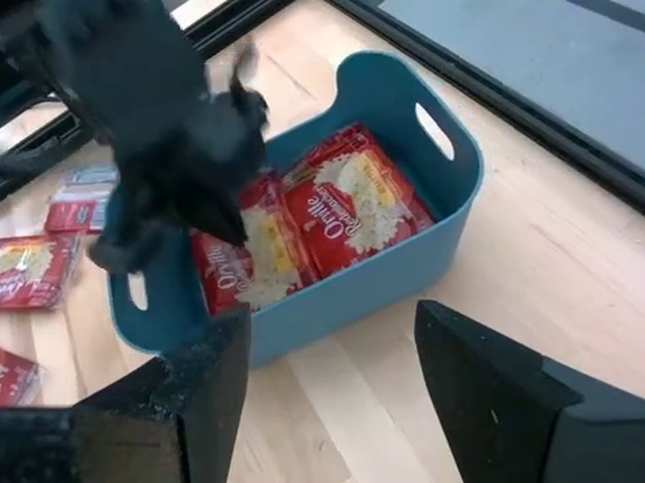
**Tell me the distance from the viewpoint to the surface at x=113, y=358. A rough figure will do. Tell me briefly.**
Estimated at 42 centimetres.

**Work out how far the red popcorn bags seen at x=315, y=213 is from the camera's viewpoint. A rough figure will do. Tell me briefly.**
About 38 centimetres.

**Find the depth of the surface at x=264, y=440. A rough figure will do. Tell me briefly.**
Roughly 34 centimetres.

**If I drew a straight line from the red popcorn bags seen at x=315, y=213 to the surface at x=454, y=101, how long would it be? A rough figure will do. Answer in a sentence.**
It comes to 20 centimetres.

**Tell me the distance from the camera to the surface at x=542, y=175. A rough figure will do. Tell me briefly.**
Close to 39 centimetres.

